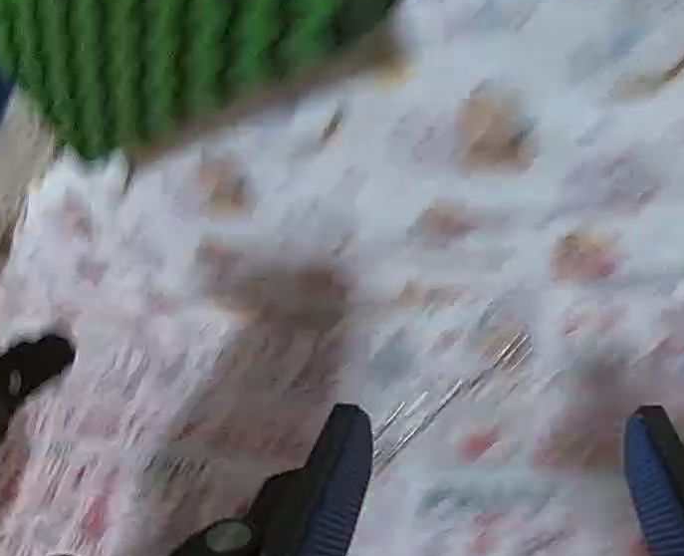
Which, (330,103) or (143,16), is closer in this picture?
(143,16)

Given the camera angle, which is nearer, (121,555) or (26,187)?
(121,555)

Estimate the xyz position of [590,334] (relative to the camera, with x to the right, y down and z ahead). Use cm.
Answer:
(10.0, 2.4, 23.2)

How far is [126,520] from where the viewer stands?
0.309 metres

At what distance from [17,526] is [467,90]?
1.430 feet

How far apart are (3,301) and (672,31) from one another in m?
0.601

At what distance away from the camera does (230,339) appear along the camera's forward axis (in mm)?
375

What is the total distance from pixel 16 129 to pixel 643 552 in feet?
1.292

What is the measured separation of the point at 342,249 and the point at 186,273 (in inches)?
4.47

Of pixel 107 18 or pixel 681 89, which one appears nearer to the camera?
pixel 681 89

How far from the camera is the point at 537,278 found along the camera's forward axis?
0.861 ft

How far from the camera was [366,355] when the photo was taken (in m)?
0.299

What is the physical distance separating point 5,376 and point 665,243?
0.869 ft

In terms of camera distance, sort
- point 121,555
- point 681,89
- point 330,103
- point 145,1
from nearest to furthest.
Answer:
point 681,89
point 145,1
point 330,103
point 121,555

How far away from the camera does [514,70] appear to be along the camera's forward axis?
0.193 metres

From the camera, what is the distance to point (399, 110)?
0.726 feet

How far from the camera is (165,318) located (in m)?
0.411

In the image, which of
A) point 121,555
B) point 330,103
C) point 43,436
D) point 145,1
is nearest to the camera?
point 145,1

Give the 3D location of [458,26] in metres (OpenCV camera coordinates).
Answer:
(0.036, -0.084, 0.188)

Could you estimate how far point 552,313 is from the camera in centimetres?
25.1

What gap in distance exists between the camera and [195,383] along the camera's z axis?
366mm

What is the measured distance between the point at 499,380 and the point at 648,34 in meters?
0.148

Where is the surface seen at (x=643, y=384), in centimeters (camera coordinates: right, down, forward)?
(11.0, 4.0, 20.3)
